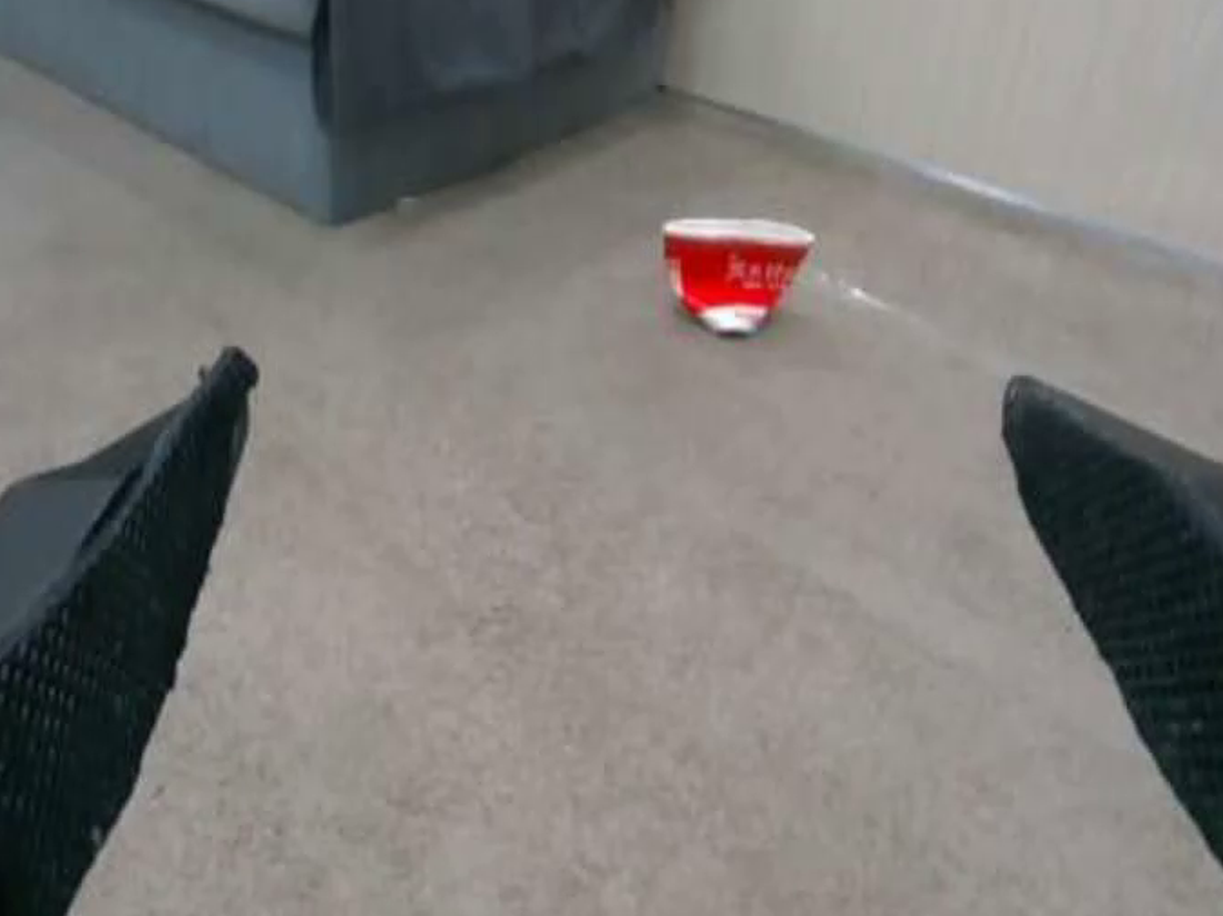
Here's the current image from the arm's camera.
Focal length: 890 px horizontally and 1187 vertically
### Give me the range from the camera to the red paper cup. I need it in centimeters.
Roughly 91.0 cm.

